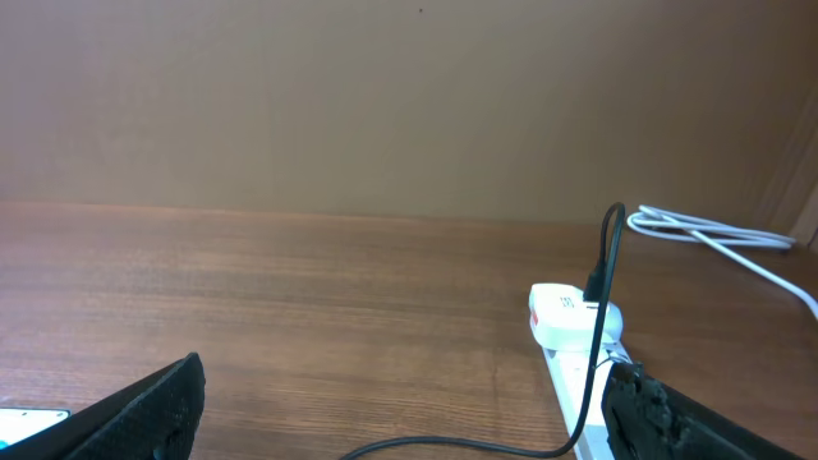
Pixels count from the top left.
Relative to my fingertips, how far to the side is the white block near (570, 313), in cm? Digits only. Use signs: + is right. +13.3
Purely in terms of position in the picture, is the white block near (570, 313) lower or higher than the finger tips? higher
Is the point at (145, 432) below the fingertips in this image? yes
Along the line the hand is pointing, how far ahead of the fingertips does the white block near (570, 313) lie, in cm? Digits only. 20.6
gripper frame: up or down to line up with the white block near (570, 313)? down
